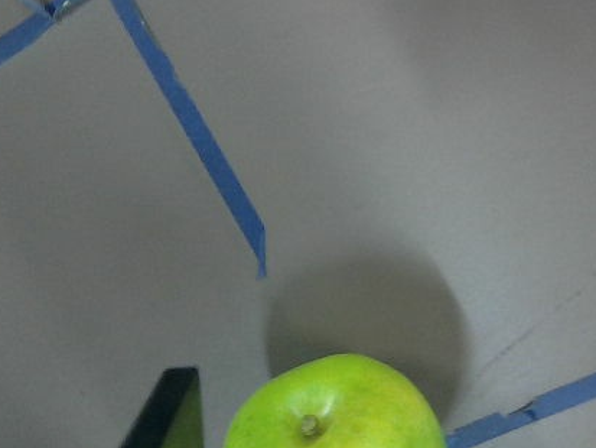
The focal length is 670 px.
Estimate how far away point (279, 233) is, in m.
0.276
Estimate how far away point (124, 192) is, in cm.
28.5
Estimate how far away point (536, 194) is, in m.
0.255
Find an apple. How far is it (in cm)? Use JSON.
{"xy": [339, 419], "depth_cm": 23.1}
